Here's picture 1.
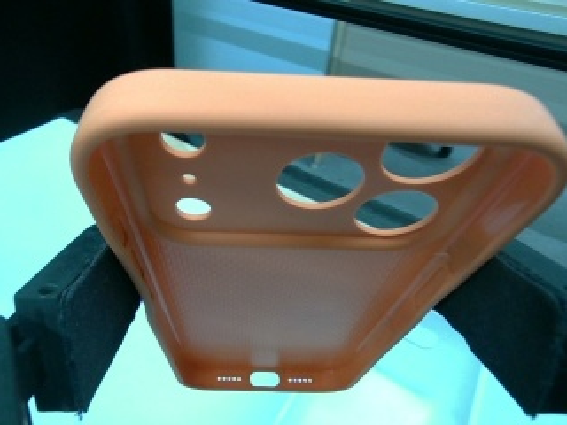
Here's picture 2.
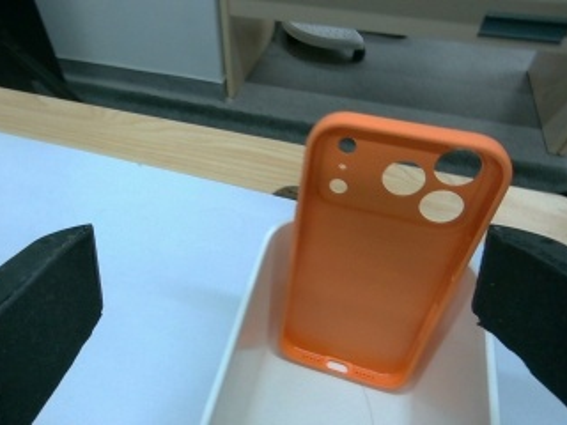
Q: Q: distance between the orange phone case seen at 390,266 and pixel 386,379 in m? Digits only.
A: 0.081
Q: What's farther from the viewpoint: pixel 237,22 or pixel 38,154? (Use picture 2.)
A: pixel 237,22
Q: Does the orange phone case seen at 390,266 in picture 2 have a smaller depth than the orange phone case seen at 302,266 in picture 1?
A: No
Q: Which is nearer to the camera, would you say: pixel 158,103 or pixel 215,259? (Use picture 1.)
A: pixel 158,103
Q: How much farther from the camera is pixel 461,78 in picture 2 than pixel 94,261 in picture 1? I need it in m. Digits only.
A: 1.535
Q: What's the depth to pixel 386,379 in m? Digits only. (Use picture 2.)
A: 0.225
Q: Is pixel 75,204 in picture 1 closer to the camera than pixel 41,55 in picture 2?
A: Yes
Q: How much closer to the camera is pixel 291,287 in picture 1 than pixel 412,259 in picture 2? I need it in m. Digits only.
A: 0.085
